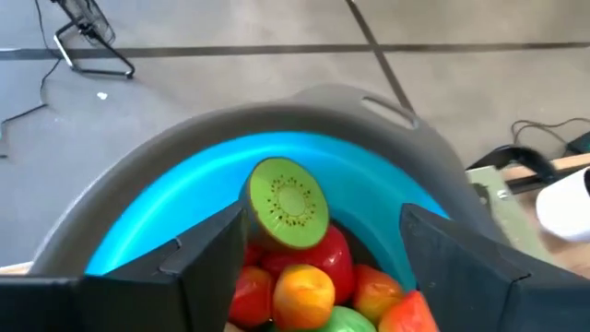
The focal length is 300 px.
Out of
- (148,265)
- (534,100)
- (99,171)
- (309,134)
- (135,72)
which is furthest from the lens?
(534,100)

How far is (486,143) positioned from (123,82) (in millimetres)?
2075

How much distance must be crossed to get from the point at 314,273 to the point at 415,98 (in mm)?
1979

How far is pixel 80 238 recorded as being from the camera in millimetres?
106

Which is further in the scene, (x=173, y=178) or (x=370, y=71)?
(x=370, y=71)

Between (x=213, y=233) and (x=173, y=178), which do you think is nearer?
(x=213, y=233)

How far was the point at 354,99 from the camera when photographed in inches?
6.44

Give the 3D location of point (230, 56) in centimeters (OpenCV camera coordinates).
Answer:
(-38.7, -64.5, 171.8)

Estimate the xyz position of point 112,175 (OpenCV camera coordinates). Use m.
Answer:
(-0.072, 0.003, 0.115)

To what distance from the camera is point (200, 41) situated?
1723 millimetres

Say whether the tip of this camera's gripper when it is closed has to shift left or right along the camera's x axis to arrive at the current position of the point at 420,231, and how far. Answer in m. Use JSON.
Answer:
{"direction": "right", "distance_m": 0.027}

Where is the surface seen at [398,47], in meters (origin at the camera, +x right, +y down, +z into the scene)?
(0.737, -0.876, 2.149)

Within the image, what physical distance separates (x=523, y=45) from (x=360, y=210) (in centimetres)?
320.7

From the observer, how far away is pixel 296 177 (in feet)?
0.52

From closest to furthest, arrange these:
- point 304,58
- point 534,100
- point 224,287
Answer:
point 224,287 < point 304,58 < point 534,100

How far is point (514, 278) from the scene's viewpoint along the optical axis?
0.191 ft

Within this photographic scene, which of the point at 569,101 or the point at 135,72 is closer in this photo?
the point at 135,72

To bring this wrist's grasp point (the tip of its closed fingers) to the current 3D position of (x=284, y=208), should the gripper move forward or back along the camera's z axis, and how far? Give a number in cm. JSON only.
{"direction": "forward", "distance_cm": 3.6}

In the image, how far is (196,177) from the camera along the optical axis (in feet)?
0.49

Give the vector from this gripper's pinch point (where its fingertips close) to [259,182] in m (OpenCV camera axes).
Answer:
(-0.029, -0.012, 0.037)

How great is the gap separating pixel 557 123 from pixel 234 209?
2.73m

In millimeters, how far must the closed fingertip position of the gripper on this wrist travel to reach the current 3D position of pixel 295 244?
39

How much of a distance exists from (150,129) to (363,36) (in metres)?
1.58

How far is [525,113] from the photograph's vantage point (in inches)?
80.77

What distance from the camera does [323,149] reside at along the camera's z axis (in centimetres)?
17.0

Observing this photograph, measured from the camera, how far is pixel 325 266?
0.529 feet

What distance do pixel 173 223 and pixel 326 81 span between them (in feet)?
5.80
